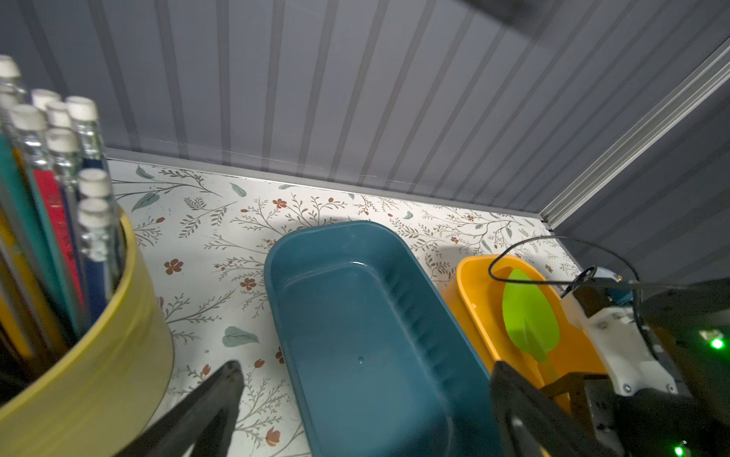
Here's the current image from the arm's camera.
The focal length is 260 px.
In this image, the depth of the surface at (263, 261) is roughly 30.1 cm.
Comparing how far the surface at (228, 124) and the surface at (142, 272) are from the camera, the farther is the surface at (228, 124).
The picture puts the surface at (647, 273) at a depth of 51.1 cm.
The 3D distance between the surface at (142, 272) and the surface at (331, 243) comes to 19.4 cm.
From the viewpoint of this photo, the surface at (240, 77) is 32.4 cm away.
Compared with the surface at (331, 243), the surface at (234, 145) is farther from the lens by 8.6 cm.
